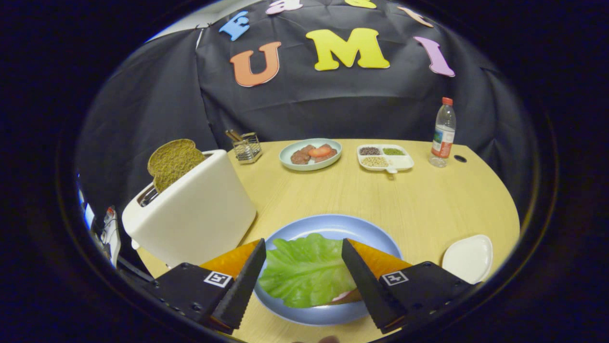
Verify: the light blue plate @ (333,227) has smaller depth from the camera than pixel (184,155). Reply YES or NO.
NO

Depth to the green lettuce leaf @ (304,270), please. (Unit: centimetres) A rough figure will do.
15 centimetres

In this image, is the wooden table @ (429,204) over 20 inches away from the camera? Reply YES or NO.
NO

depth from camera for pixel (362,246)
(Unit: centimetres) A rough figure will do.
11 centimetres

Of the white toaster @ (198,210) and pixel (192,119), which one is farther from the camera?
Pixel (192,119)

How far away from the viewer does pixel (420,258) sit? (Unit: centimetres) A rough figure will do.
14 centimetres

